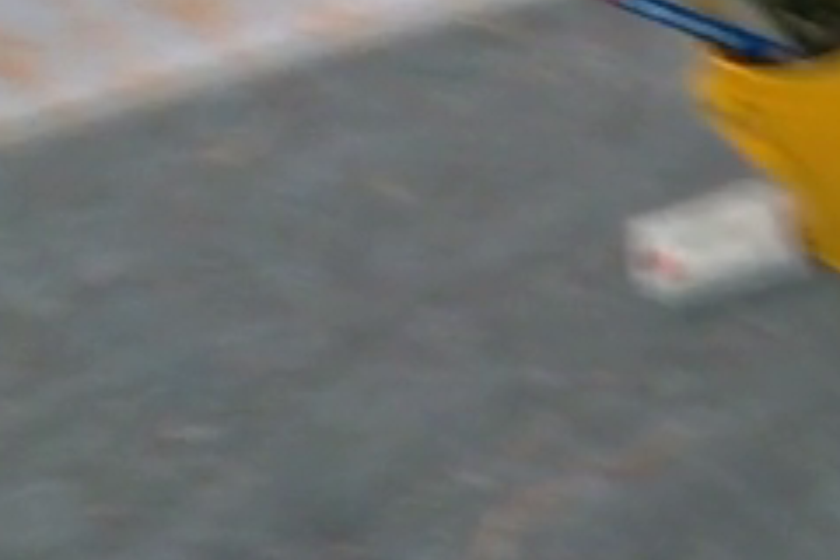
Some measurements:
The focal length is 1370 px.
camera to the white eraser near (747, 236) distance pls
49.7 cm.
